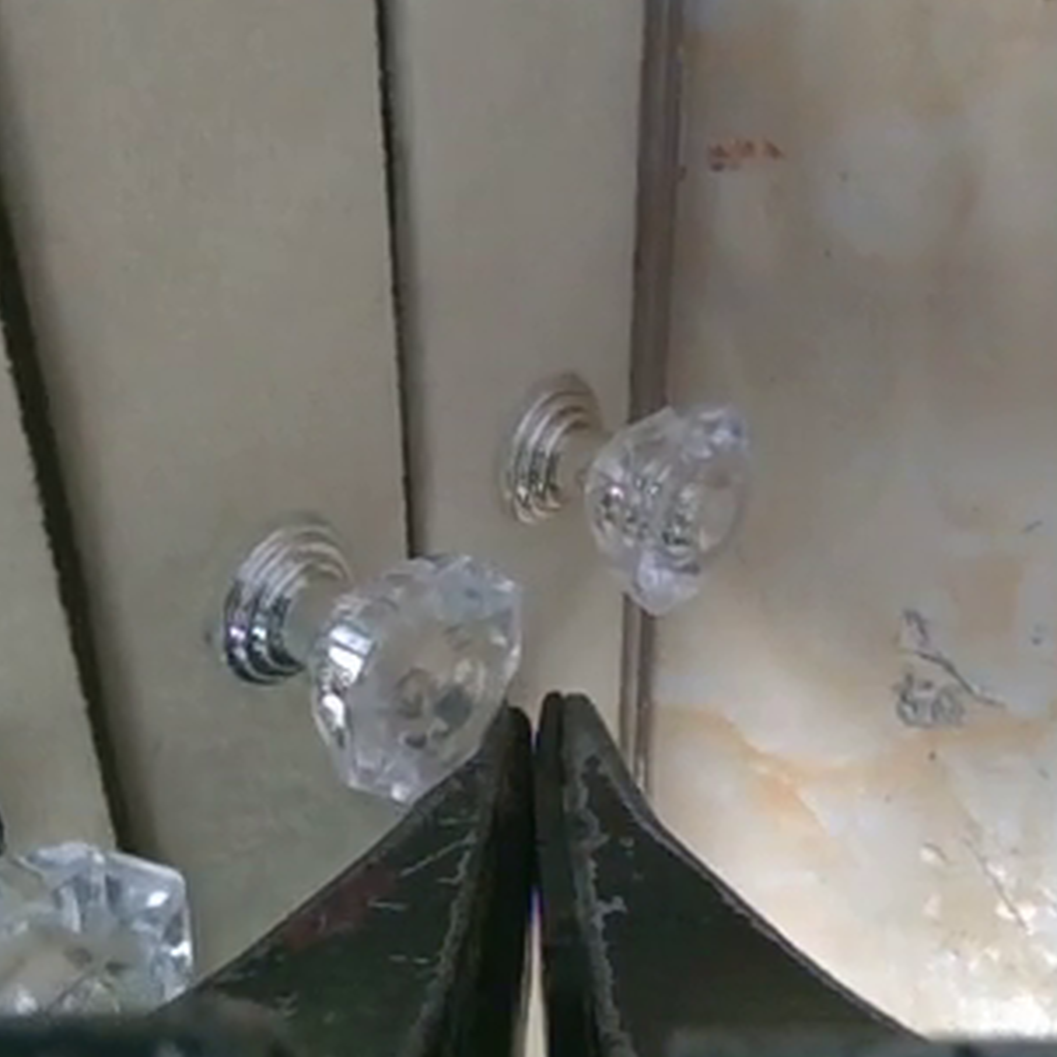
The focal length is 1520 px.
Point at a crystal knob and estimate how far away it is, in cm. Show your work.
Pixel: (407, 645)
Endpoints: (338, 768), (388, 568)
Apparent size = sqrt((388 - 338)^2 + (768 - 568)^2) = 206 px
Real size: about 1.5 cm
Depth = focal length * real size / apparent size = 1520 * 1.5 / 206 = 11.1 cm
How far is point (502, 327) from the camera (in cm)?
12.6
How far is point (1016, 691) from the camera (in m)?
0.142
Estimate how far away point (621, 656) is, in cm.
17.0
